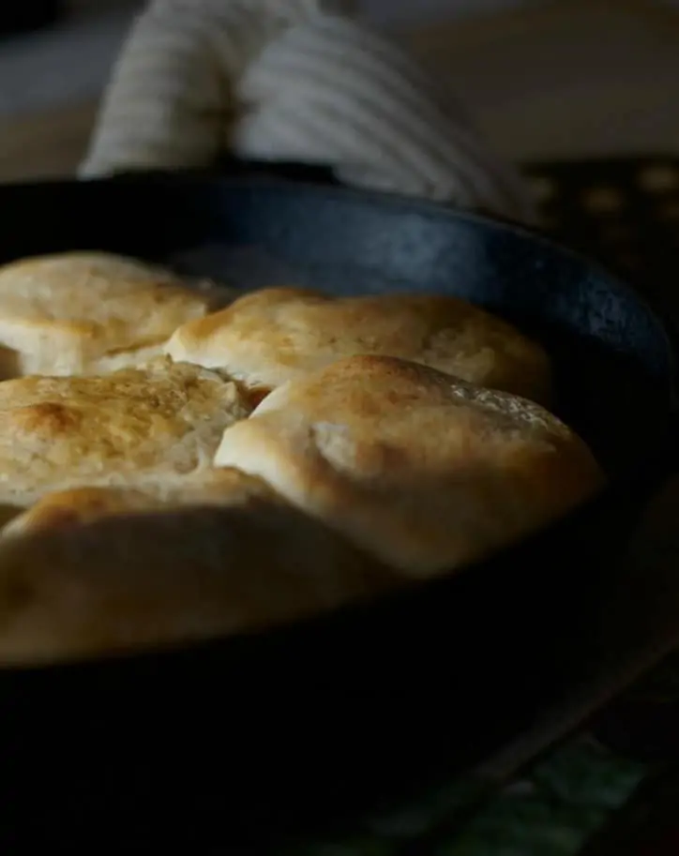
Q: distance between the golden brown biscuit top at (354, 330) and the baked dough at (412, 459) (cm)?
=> 8.1 cm
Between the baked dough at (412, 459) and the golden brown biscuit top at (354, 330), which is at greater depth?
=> the golden brown biscuit top
